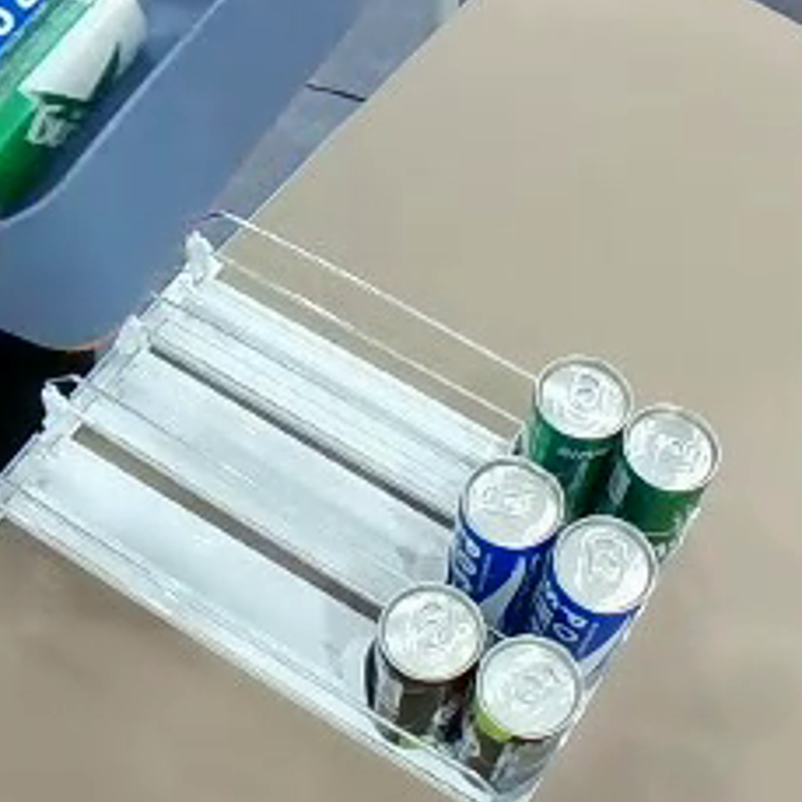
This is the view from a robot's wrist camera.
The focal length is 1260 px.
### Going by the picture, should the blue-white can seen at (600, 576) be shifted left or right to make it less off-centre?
left

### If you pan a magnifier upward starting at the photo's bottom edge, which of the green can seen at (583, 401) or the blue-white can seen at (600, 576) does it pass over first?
the blue-white can

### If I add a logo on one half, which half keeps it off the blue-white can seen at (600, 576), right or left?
left

